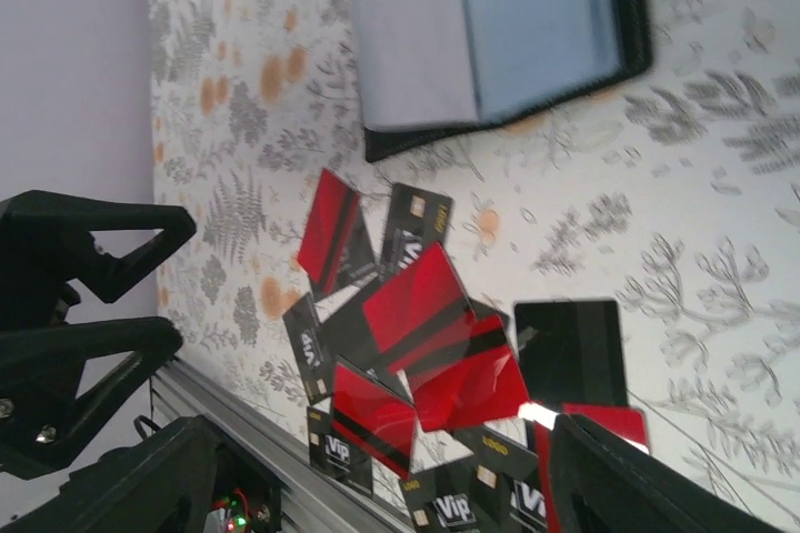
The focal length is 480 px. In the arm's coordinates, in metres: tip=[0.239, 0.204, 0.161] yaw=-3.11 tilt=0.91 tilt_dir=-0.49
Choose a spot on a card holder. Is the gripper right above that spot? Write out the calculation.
Card holder: pixel (386, 143)
Where the gripper would land: (668, 340)
Error right in the image ≈ -0.160 m
Error up in the image ≈ 0.107 m
Image right, in the arm's axes = (cos(yaw), sin(yaw)) = (cos(-3.11), sin(-3.11)) = (-1.000, -0.032)
Image up, in the arm's axes = (-sin(yaw), cos(yaw)) = (0.032, -1.000)
Move = error right * image right + error up * image up = -0.160 * (-1.000, -0.032) + 0.107 * (0.032, -1.000) = (0.163, -0.102) m
New position = tip + move = (0.239, 0.204) + (0.163, -0.102) = (0.402, 0.102) m
Length of the move = sqrt(0.163^2 + (-0.102)^2) = 0.192 m
Lined up (within 0.02 m)? 0.192 >= 0.02, so no
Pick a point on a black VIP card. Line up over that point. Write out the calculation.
Black VIP card: pixel (340, 460)
Where the gripper would land: (668, 340)
Error right in the image ≈ -0.233 m
Error up in the image ≈ -0.126 m
Image right, in the arm's axes = (cos(yaw), sin(yaw)) = (cos(-3.11), sin(-3.11)) = (-1.000, -0.032)
Image up, in the arm's axes = (-sin(yaw), cos(yaw)) = (0.032, -1.000)
Move = error right * image right + error up * image up = -0.233 * (-1.000, -0.032) + (-0.126) * (0.032, -1.000) = (0.229, 0.133) m
New position = tip + move = (0.239, 0.204) + (0.229, 0.133) = (0.468, 0.337) m
Length of the move = sqrt(0.229^2 + 0.133^2) = 0.265 m
Lined up to begin with (within 0.02 m)? 0.265 >= 0.02, so no
